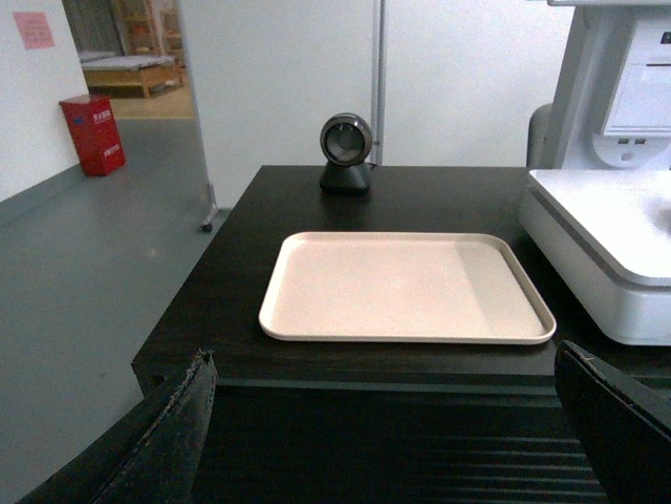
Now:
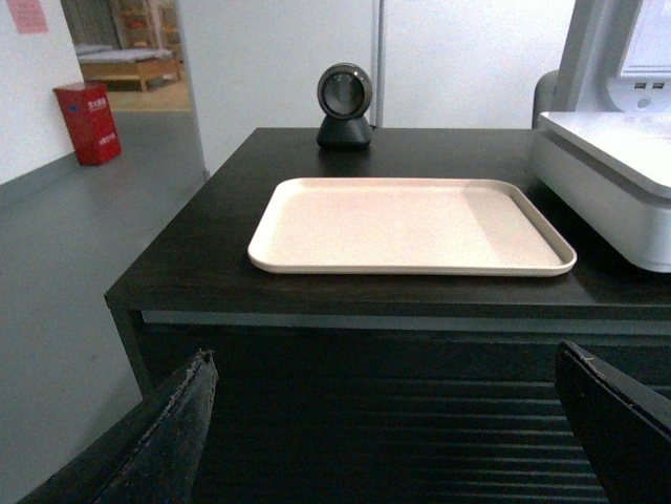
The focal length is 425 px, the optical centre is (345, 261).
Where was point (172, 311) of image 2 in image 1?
hidden
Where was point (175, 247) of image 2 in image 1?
[192, 309]
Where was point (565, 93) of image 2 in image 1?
[555, 142]
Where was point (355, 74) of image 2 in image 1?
[356, 124]
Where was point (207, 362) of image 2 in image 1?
on the gripper
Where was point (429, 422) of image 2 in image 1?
[423, 471]
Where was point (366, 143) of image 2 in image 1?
[366, 188]
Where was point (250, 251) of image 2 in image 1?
[260, 318]
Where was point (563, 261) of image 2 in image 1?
[544, 329]
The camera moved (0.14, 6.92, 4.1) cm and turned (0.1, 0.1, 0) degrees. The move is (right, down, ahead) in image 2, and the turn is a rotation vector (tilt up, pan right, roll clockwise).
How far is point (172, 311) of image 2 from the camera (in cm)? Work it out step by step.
In image 1: hidden, so can't triangulate
Depth by eye: about 37.1 cm
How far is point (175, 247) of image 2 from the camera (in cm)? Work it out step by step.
In image 1: (192, 309)
Lens distortion: small
Without the rotation = (192, 309) rotated by (-0.1, -0.1, 0) degrees = (191, 310)
Parallax in y = 310 - 247 = 63 px
Pixels from centre = 310 - 261 = 49 px
Depth = (focal length * move down - pixels from centre * move ahead) / parallax = (425 * 6.92 - 49 * 4.1) / 63 = (2941 - 200.9) / 63 = 2740.1 / 63 = 43.5 cm
